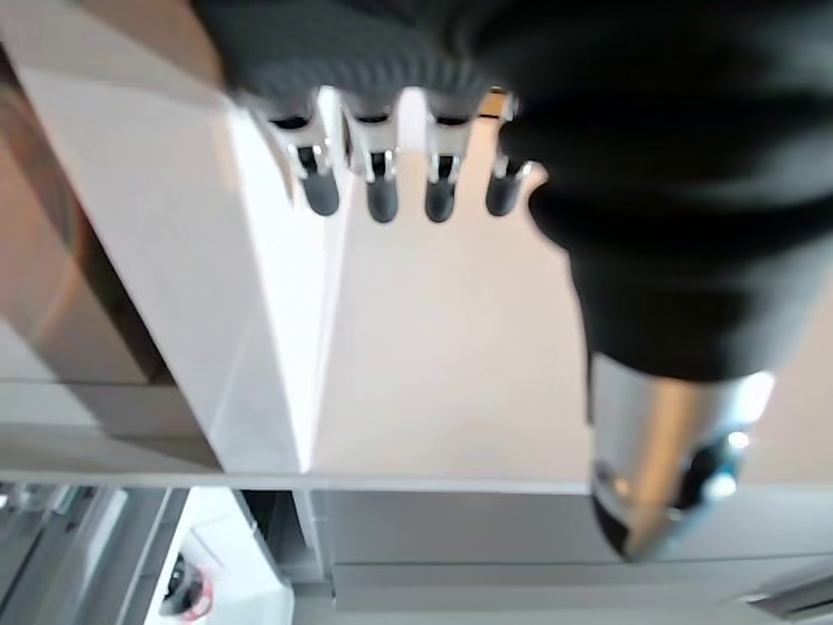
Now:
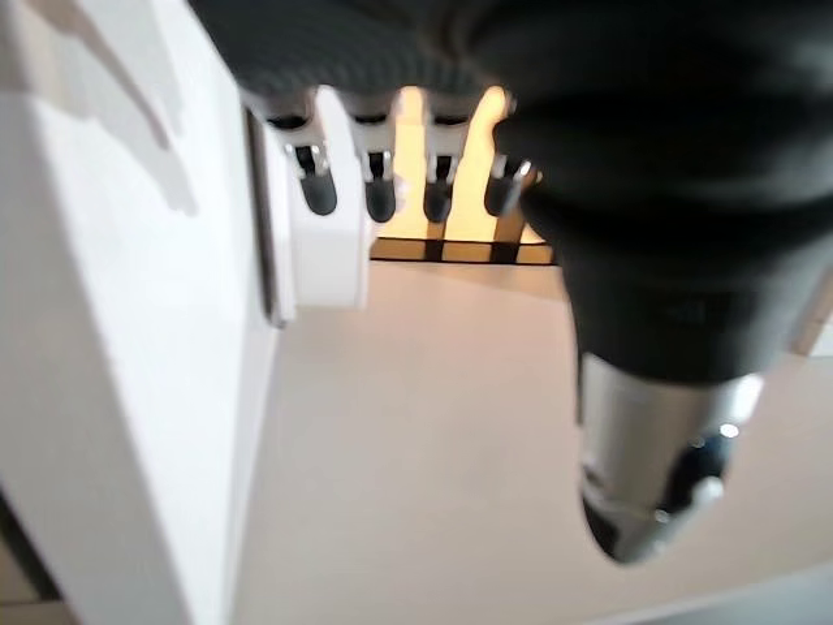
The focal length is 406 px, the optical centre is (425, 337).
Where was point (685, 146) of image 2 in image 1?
on the gripper
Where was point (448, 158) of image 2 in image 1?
on the gripper
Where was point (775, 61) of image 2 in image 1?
on the gripper
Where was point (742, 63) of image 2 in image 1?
on the gripper
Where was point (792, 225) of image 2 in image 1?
on the gripper
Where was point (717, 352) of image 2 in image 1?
on the gripper
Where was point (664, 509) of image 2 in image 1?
on the gripper
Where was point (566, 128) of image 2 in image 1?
on the gripper
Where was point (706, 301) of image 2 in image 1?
on the gripper
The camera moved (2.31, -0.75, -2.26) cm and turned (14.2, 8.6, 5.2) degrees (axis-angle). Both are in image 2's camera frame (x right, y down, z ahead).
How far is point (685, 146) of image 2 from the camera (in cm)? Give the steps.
In image 1: it moves with the camera, so can't triangulate
Depth by eye ≈ 4.8 cm
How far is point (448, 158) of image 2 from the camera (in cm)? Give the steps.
In image 1: it moves with the camera, so can't triangulate
Depth by eye ≈ 16.3 cm
